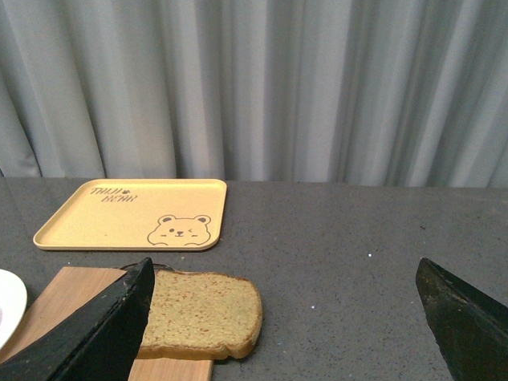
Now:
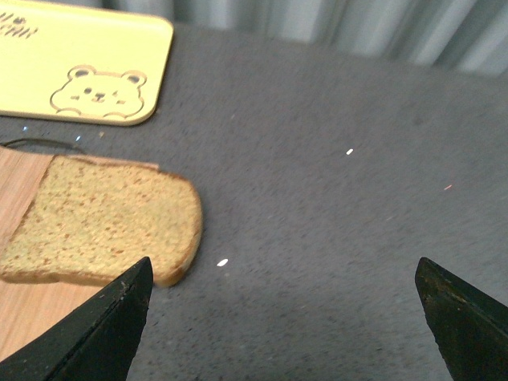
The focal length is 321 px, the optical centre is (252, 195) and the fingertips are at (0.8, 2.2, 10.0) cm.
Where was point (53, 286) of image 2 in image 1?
[159, 360]
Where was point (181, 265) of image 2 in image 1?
[251, 337]
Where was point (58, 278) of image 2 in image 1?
[165, 351]
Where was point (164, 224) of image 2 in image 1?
[235, 311]
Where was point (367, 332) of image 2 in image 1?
out of view
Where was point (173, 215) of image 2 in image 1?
[241, 304]
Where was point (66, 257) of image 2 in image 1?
[170, 336]
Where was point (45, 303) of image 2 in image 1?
[154, 372]
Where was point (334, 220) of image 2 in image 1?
[365, 306]
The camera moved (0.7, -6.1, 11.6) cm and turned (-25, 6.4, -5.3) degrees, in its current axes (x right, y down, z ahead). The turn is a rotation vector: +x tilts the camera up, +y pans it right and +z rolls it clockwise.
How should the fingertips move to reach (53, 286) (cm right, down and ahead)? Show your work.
Match in image 1: (159, 360)
Lens distortion: small
Without the rotation = (159, 360) rotated by (25, -6.4, 5.3) degrees = (123, 201)
Parallax in y = 201 - 286 = -85 px
Pixels from centre = 201 - 195 = 6 px
Depth = (focal length · move down - pixels from centre · move ahead) / parallax = (321 · (-6.1) - 6 · 11.6) / (-85) = (-1958.1 - 69.6) / (-85) = -2027.7 / (-85) = 23.9 cm
Right of the camera ≈ -15.0 cm
Down from the camera ≈ 6.9 cm
From the fingertips = (right, down, depth) - fingertips = (-15.0, 6.9, 23.9) - (0.8, 2.2, 10.0) = (-15.8, 4.7, 13.9) cm
If I closed now, would that point be between the fingertips? no
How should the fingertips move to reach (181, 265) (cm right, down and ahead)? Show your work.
Match in image 1: (251, 337)
Lens distortion: small
Without the rotation = (251, 337) rotated by (25, -6.4, 5.3) degrees = (210, 187)
Parallax in y = 187 - 265 = -78 px
Pixels from centre = 187 - 195 = -8 px
Depth = (focal length · move down - pixels from centre · move ahead) / parallax = (321 · (-6.1) - (-8) · 11.6) / (-78) = (-1958.1 - (-92.8)) / (-78) = -1865.3 / (-78) = 23.9 cm
Right of the camera = (x - centre x) · depth / focal length = (181 - 252) · 23.9 / 321 = -5.3 cm
Down from the camera = (y - centre y) · depth / focal length = (265 - 195) · 23.9 / 321 = 5.2 cm
From the fingertips = (right, down, depth) - fingertips = (-5.3, 5.2, 23.9) - (0.8, 2.2, 10.0) = (-6.1, 3.0, 13.9) cm
If I closed now, would that point be between the fingertips? no
